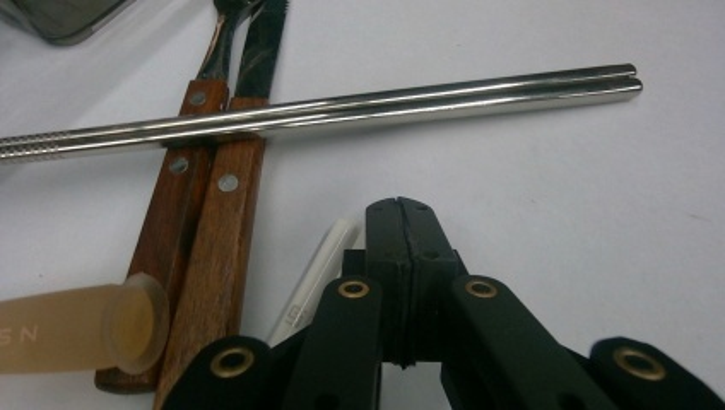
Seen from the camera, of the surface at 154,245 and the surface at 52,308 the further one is the surface at 154,245.
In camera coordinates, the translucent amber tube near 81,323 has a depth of 8.0 centimetres.
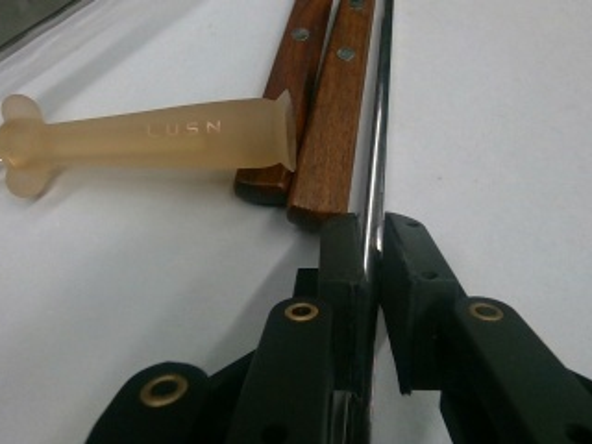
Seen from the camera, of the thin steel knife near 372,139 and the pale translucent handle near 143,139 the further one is the thin steel knife.
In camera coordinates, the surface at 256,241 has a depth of 11.7 centimetres.
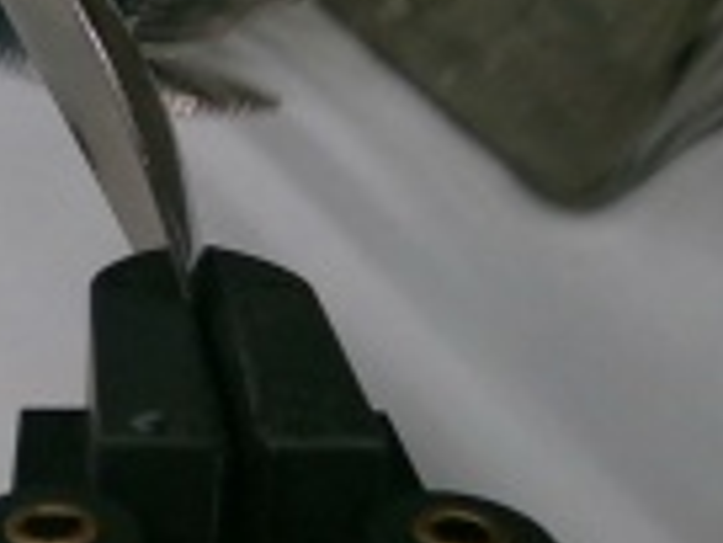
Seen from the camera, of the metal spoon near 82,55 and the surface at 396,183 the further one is the surface at 396,183.
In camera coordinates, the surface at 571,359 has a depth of 18.5 centimetres.
